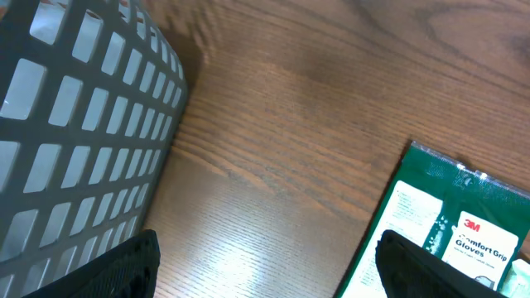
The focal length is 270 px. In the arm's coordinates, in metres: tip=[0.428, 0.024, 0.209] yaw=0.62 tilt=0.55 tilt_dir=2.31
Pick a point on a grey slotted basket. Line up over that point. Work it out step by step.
Grey slotted basket: pixel (94, 90)
Going straight down, the gripper lands at: (279, 194)
Offset right in the picture ≈ -0.103 m
Offset up in the picture ≈ 0.072 m
Picture right, in the arm's axes = (cos(yaw), sin(yaw)) = (cos(0.62), sin(0.62)) = (0.814, 0.581)
Picture up, in the arm's axes = (-sin(yaw), cos(yaw)) = (-0.581, 0.814)
Move = offset right * picture right + offset up * picture up = -0.103 * (0.814, 0.581) + 0.072 * (-0.581, 0.814) = (-0.126, -0.001) m
New position = tip + move = (0.428, 0.024) + (-0.126, -0.001) = (0.302, 0.023) m
Distance to move = sqrt((-0.126)^2 + (-0.001)^2) = 0.126 m
Already lined up (within 0.02 m)? 0.126 >= 0.02, so no
